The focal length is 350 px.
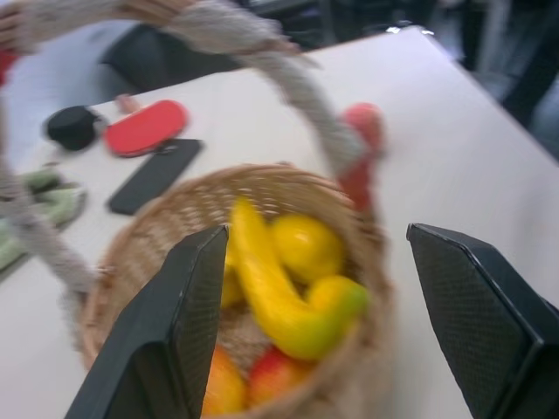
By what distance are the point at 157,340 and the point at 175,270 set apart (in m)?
0.02

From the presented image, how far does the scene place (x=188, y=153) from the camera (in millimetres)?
543

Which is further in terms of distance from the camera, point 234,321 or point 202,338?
point 234,321

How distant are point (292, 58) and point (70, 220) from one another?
46.4cm

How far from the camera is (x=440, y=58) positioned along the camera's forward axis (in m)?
0.60

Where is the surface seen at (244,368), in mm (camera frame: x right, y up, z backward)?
(-26, -121, -262)

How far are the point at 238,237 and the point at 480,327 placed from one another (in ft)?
0.71

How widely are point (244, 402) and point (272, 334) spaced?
0.156 ft

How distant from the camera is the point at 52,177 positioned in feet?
1.79

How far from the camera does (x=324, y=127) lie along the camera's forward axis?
16.6 cm

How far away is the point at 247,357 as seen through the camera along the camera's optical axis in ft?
0.88

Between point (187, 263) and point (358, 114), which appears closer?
point (187, 263)

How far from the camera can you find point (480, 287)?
0.07 m

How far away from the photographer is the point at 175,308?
6.2 centimetres

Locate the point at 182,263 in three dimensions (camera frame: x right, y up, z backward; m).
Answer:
(-0.021, -0.011, -0.074)

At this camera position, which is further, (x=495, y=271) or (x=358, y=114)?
(x=358, y=114)

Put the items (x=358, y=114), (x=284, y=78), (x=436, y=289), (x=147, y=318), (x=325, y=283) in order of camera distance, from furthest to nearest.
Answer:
(x=358, y=114) → (x=325, y=283) → (x=284, y=78) → (x=436, y=289) → (x=147, y=318)

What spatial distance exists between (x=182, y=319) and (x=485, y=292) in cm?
5.8

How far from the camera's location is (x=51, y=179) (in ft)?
1.78

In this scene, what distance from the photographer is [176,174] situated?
1.670 feet

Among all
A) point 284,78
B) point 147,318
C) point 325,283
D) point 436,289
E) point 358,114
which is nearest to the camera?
point 147,318

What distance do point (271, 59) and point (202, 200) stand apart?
190mm

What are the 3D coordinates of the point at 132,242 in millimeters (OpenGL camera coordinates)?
(-120, -26, -282)
